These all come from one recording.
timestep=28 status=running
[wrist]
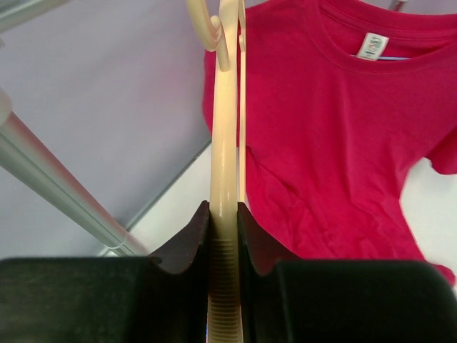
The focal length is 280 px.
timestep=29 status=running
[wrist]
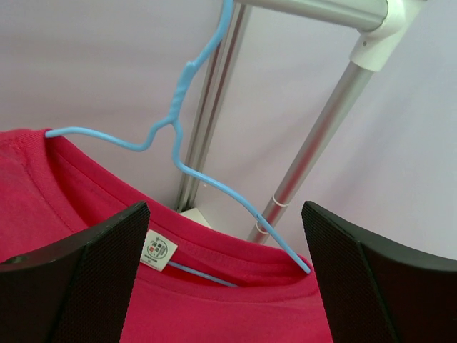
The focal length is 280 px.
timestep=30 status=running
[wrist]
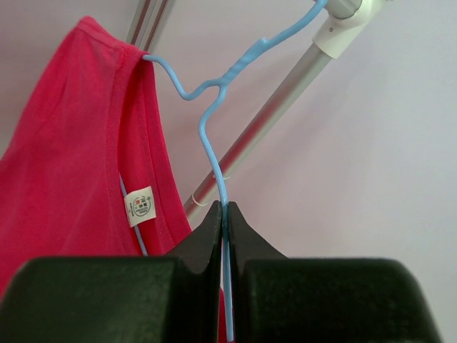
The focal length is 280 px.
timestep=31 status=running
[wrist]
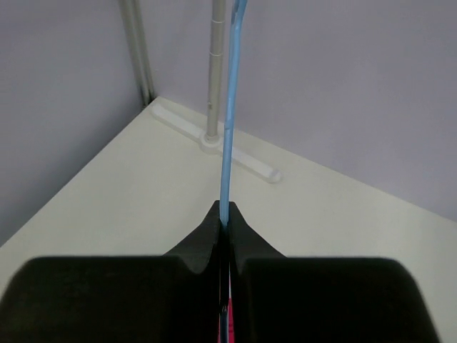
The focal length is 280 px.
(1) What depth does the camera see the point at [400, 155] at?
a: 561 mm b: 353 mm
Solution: a
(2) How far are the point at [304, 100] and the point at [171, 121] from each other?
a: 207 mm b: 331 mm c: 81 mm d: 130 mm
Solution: b
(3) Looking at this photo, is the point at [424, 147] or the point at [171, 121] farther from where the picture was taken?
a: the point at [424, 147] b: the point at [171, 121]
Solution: b
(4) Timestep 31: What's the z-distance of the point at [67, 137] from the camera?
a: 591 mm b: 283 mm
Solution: a
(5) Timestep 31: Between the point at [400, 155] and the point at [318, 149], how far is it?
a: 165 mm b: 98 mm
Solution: a
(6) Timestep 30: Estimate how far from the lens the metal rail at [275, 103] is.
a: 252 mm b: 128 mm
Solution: a
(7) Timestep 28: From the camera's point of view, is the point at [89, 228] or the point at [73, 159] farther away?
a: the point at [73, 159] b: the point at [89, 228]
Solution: a
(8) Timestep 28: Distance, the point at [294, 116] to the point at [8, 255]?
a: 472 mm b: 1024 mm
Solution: a
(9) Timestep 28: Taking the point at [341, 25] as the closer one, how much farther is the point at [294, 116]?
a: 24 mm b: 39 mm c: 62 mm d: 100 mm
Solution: d
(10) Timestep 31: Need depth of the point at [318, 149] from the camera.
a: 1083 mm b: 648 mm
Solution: b
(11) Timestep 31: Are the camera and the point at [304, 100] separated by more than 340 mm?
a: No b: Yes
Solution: b
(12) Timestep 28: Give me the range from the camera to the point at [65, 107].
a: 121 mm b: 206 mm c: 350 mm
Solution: c
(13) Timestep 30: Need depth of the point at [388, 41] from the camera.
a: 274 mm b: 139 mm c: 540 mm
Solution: a
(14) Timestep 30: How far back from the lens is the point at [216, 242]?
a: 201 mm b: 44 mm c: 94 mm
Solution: c
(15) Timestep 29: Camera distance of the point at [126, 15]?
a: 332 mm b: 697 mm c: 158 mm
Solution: a
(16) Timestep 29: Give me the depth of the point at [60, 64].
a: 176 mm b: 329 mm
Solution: b
